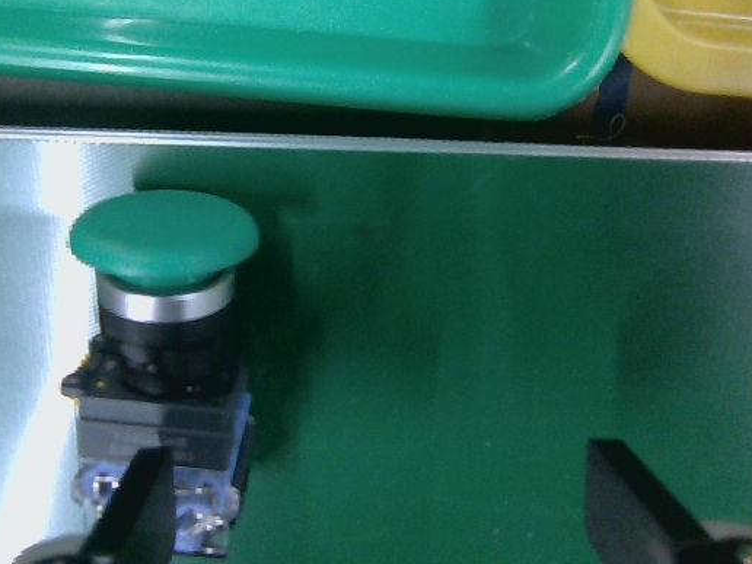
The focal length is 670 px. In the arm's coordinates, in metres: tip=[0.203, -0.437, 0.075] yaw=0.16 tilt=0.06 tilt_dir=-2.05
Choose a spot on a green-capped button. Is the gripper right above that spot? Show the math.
Green-capped button: pixel (162, 242)
Where the gripper would land: (374, 437)
Error right in the picture ~ -0.045 m
Error up in the picture ~ 0.057 m
Picture right, in the arm's axes = (cos(yaw), sin(yaw)) = (cos(0.16), sin(0.16)) = (0.987, 0.159)
Picture up, in the arm's axes = (-sin(yaw), cos(yaw)) = (-0.159, 0.987)
Move = error right * picture right + error up * picture up = -0.045 * (0.987, 0.159) + 0.057 * (-0.159, 0.987) = (-0.053, 0.049) m
New position = tip + move = (0.203, -0.437) + (-0.053, 0.049) = (0.150, -0.388) m
Distance to move = sqrt((-0.053)**2 + 0.049**2) = 0.072 m
Lined up (within 0.02 m)? 0.072 >= 0.02, so no
